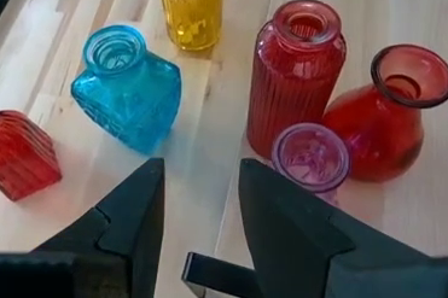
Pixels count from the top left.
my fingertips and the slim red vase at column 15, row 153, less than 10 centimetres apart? No.
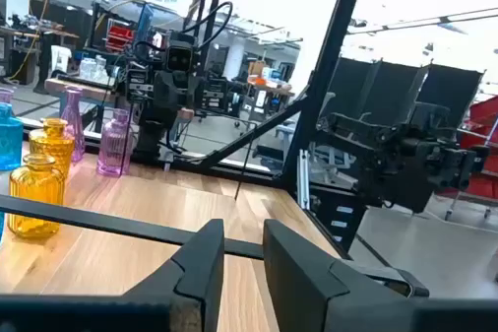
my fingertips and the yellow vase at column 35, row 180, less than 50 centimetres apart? Yes.
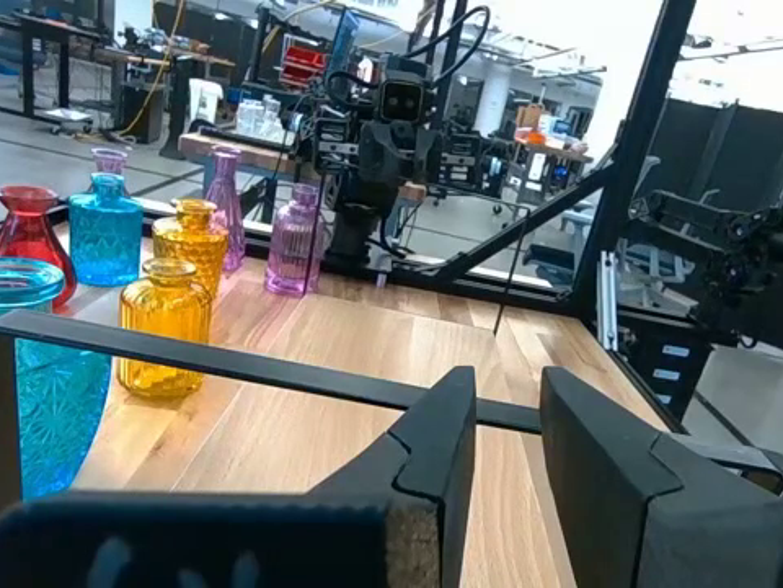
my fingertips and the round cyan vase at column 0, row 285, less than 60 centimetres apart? Yes.
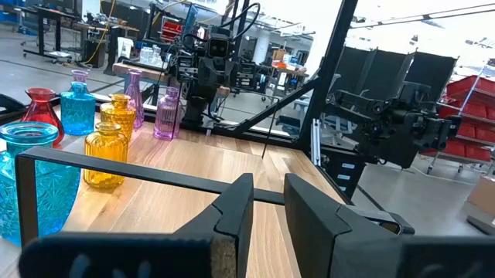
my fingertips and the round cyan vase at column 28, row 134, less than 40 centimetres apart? Yes.
